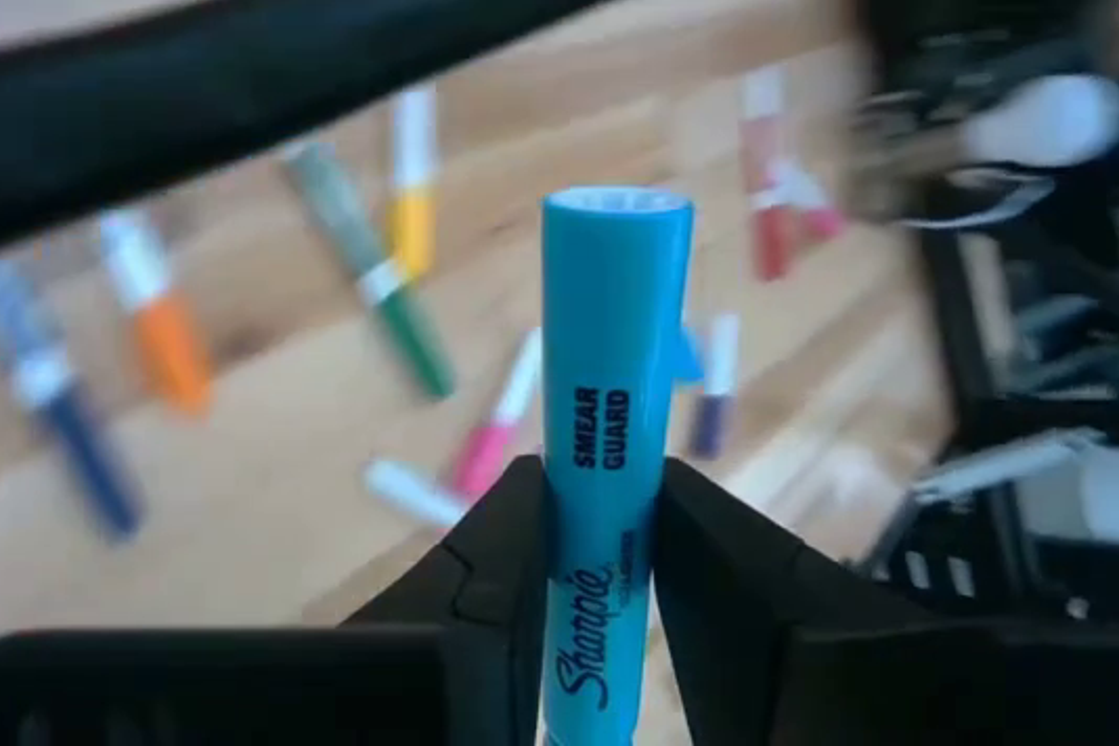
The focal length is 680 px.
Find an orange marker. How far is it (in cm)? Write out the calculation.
Position in the image: (174, 361)
Edges: (116, 212), (195, 413)
Size in pixels = √((195 − 116)² + (413 − 212)²) = 216 px
True size ≈ 6.5 cm
Distance = focal length × true size / size in pixels = 680 × 6.5 / 216 = 20.5 cm
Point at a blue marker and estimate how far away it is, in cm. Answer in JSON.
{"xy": [617, 229], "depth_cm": 7.6}
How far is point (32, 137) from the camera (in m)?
0.195
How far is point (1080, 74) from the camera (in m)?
0.442
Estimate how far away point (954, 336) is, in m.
0.617
